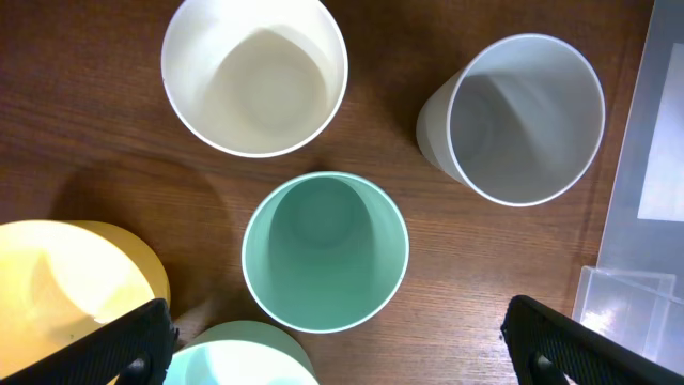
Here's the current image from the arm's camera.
Which direction, left or right as seen by the camera, moves the green cup at <326, 242> horizontally farther from the white cup at <511, 119>?
[a] right
[b] left
[b]
To push the green cup at <326, 242> away from the white cup at <511, 119>, should I put my hand on the right or left side of the green cup at <326, 242>, as seen from the camera?
[a] right
[b] left
[a]
